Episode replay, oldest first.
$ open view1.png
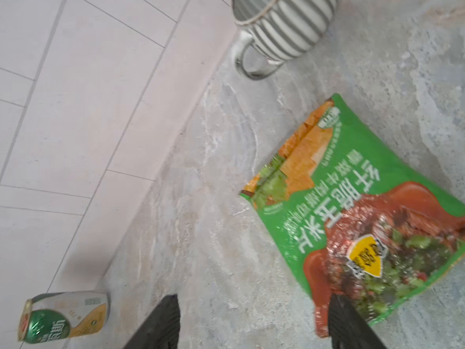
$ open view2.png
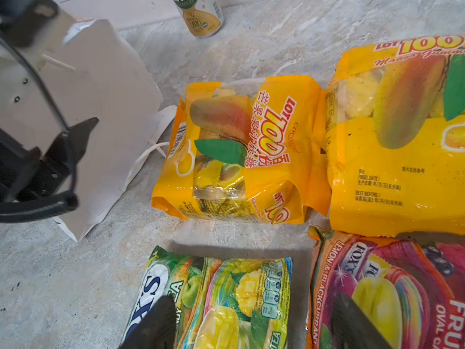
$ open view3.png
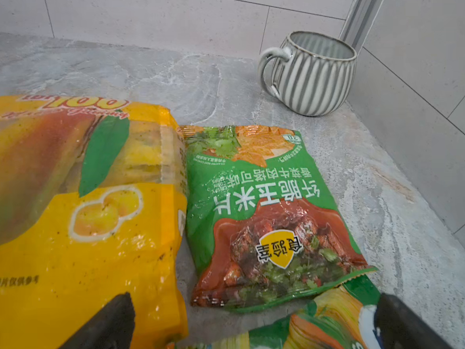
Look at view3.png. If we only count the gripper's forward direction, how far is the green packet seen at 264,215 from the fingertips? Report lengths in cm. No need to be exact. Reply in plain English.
Close to 9 cm.

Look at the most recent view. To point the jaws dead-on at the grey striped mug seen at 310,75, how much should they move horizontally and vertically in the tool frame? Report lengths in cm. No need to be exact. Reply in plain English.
That's 7 cm to the right and 3 cm up.

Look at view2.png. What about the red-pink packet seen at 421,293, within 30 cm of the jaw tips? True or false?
True.

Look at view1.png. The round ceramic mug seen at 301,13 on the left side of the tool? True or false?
False.

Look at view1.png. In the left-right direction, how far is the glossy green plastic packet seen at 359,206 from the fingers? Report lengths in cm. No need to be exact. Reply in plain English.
Approximately 8 cm to the right.

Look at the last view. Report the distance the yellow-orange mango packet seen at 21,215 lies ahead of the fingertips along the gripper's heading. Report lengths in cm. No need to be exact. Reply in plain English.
Around 4 cm to go.

